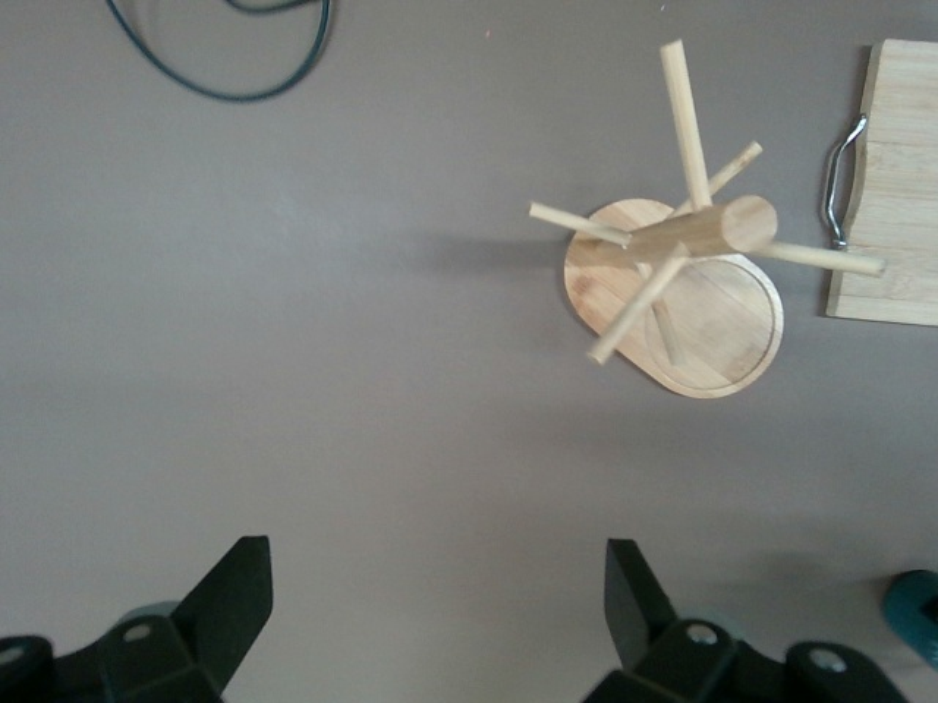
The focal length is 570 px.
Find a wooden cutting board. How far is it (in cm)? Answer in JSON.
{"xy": [890, 223], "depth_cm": 50.4}
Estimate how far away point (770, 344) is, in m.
0.528
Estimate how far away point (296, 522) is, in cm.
57.2
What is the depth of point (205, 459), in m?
0.565
